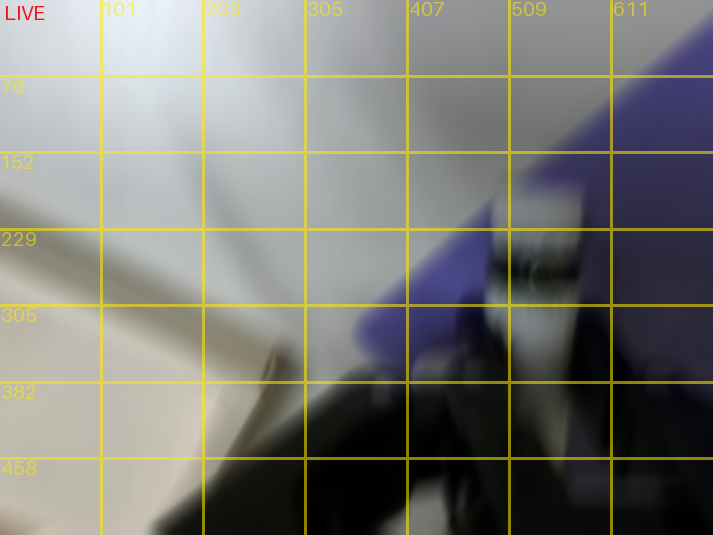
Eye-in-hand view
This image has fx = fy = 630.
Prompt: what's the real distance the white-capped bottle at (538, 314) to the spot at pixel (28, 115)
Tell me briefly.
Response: Around 5.2 inches.

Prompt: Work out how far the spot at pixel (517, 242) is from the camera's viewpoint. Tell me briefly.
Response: Approximately 5.7 inches.

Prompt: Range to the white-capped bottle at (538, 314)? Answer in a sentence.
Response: It's about 5.7 inches away.

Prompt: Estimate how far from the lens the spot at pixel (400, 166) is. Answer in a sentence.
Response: The camera is 6.6 inches from the spot at pixel (400, 166).

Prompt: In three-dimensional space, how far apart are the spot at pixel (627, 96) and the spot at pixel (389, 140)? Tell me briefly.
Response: Straight line: 2.5 inches.

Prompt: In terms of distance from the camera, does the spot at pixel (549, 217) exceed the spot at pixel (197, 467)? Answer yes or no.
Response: no

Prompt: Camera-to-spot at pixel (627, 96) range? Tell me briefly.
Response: 6.3 inches, roughly.

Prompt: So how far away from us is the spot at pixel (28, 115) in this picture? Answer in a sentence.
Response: That's 6.5 inches.

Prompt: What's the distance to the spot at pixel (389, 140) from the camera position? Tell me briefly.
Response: Estimated at 6.5 inches.

